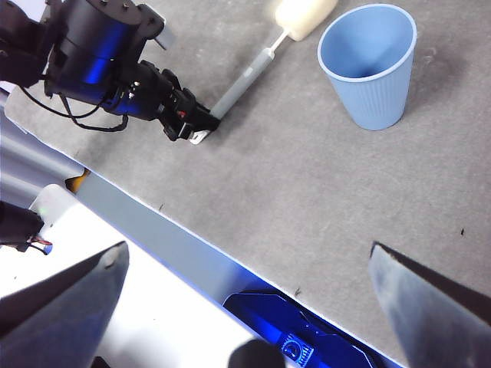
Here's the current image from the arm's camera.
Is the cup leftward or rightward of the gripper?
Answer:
Right, that's it.
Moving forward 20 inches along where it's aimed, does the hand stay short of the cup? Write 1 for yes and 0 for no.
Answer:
0
